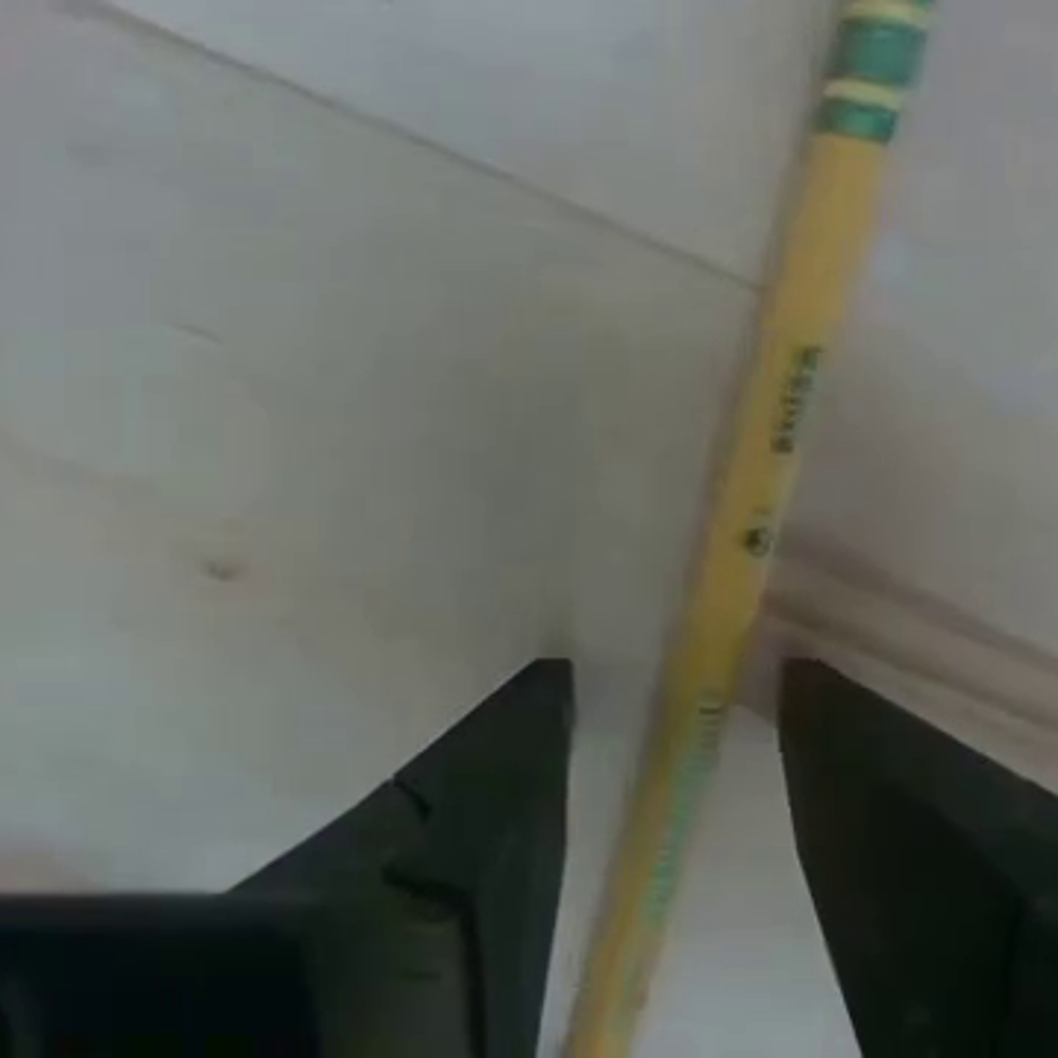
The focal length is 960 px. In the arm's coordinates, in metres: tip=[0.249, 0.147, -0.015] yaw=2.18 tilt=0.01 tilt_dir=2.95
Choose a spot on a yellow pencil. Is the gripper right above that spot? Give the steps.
Yellow pencil: at (759, 530)
Where the gripper would land: (676, 691)
Gap right in the picture ≈ 0.009 m
Gap up in the picture ≈ 0.020 m
Picture right, in the arm's axes = (cos(yaw), sin(yaw)) = (cos(2.18), sin(2.18)) = (-0.572, 0.820)
Picture up, in the arm's axes = (-sin(yaw), cos(yaw)) = (-0.820, -0.572)
Move = gap right × picture right + gap up × picture up = 0.009 × (-0.572, 0.820) + 0.020 × (-0.820, -0.572) = (-0.022, -0.004) m
New position = tip + move = (0.249, 0.147) + (-0.022, -0.004) = (0.227, 0.143) m
Length of the move = √((-0.022)² + (-0.004)²) = 0.022 m
Lined up (within 0.02 m)? 0.022 ≥ 0.02, so no
